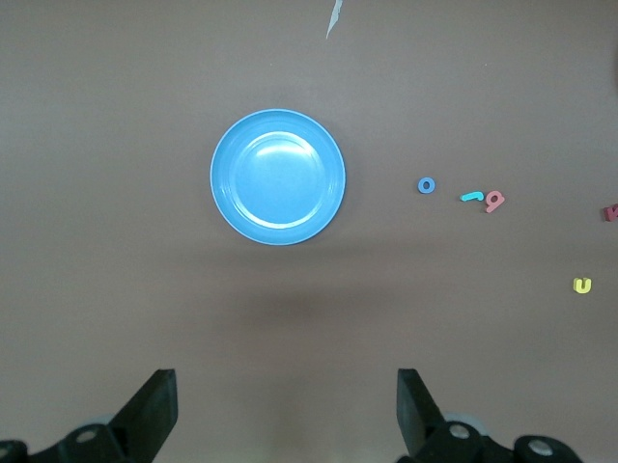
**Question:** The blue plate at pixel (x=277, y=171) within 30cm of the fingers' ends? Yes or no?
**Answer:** No.

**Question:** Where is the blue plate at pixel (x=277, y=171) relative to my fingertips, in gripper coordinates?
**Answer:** Left 4.2cm, up 12.4cm and forward 41.1cm.

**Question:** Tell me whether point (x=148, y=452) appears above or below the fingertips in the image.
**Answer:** Below.

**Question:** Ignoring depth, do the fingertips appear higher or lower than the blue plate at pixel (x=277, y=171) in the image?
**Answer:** Lower.

